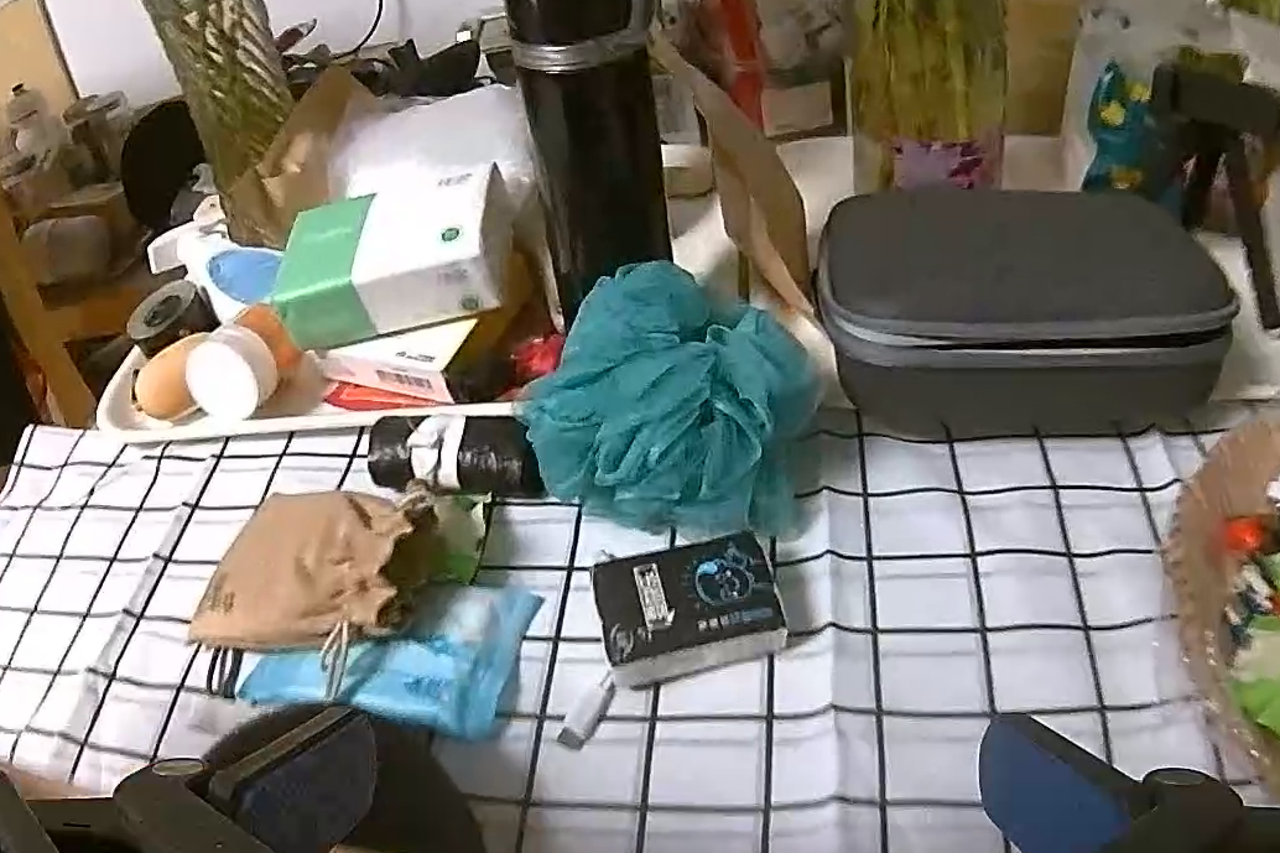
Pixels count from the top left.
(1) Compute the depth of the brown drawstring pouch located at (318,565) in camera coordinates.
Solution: 15.4 inches
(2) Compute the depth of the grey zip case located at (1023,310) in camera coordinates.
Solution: 15.7 inches
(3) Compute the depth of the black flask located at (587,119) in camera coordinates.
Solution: 15.8 inches
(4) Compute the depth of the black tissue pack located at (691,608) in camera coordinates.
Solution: 14.5 inches
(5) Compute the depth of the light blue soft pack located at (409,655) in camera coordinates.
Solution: 15.2 inches
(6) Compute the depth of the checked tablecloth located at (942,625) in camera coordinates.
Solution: 15.0 inches
